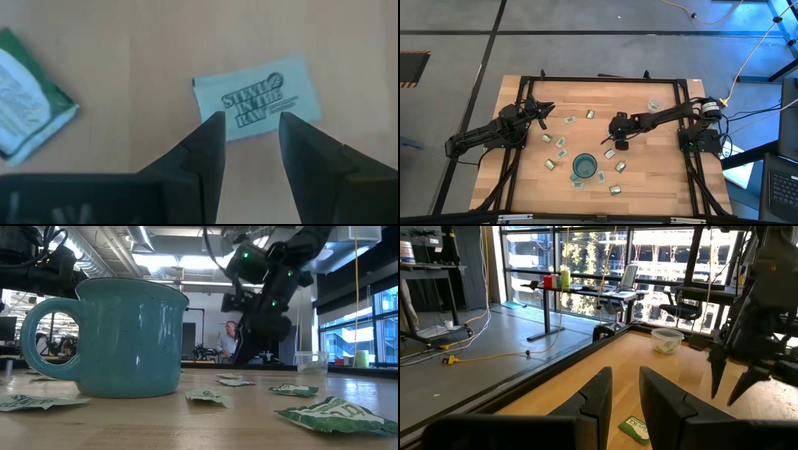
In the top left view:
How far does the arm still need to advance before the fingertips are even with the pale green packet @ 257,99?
Around 0.016 m to go.
